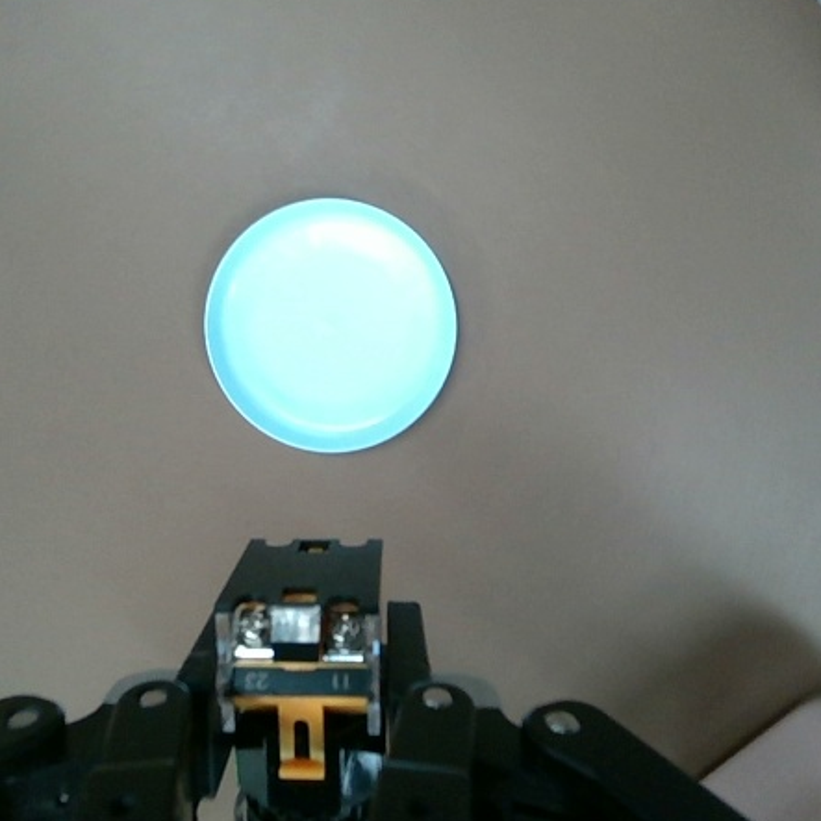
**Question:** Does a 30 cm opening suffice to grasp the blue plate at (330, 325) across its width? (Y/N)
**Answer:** Y

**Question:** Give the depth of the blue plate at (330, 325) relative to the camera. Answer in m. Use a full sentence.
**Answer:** The blue plate at (330, 325) lies at roughly 0.54 m from the camera.

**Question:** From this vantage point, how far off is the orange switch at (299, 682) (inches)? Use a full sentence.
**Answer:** The estimated depth of the orange switch at (299, 682) from the camera is 5 in.

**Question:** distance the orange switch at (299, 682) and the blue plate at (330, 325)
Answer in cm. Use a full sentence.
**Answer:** From the orange switch at (299, 682) to the blue plate at (330, 325) it is 44 cm.

